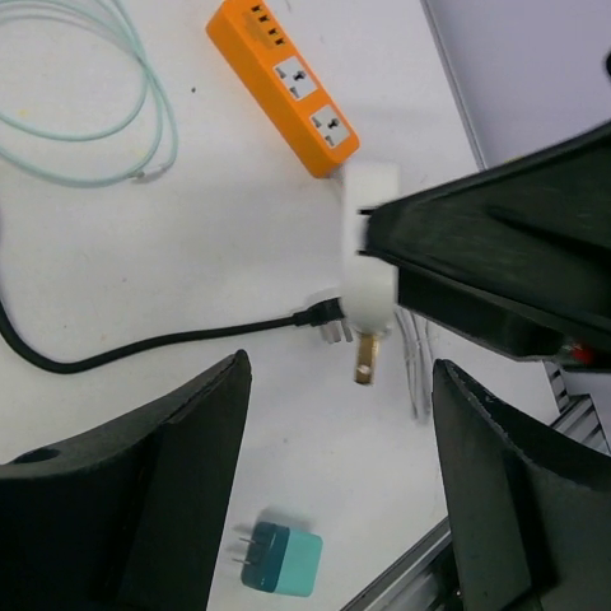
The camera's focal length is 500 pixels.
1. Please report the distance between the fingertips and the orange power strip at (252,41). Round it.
36 centimetres
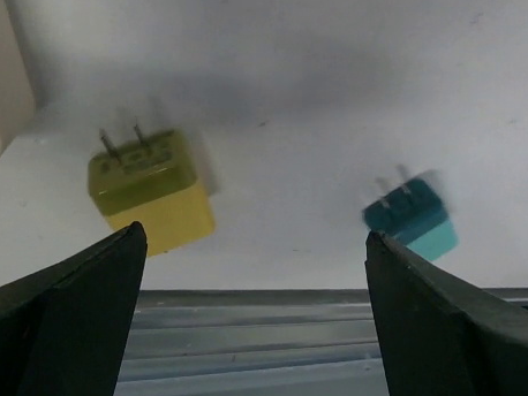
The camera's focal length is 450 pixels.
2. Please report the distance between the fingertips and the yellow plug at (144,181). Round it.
5 centimetres
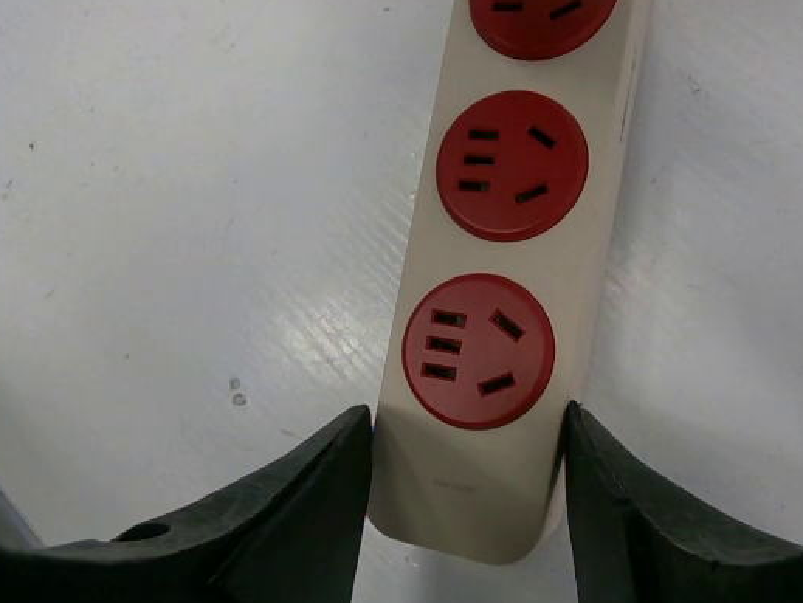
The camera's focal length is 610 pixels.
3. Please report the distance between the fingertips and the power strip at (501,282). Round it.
4 centimetres
